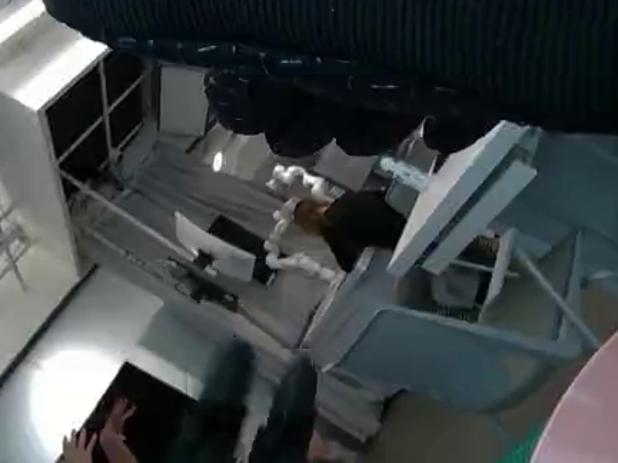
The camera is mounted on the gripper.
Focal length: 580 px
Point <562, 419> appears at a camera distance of 320 millimeters.
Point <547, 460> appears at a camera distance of 319 millimeters.
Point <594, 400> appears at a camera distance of 314 millimeters.
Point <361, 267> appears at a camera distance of 2800 millimeters.
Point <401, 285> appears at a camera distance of 2887 millimeters.
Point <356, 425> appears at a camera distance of 3782 millimeters.
